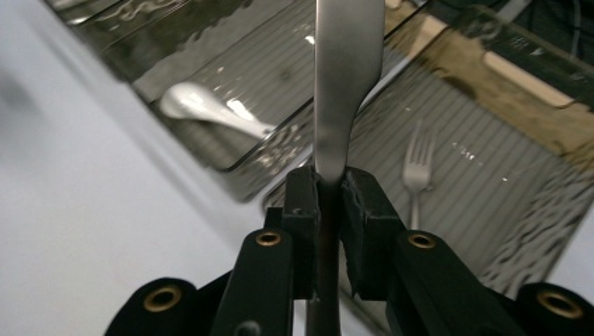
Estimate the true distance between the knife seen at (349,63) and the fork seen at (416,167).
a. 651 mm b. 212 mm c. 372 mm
b.
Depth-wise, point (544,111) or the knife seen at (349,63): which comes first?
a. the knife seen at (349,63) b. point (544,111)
a.
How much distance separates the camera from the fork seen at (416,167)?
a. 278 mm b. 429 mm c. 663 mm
a.
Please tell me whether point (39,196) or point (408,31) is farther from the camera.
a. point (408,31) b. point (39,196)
a.
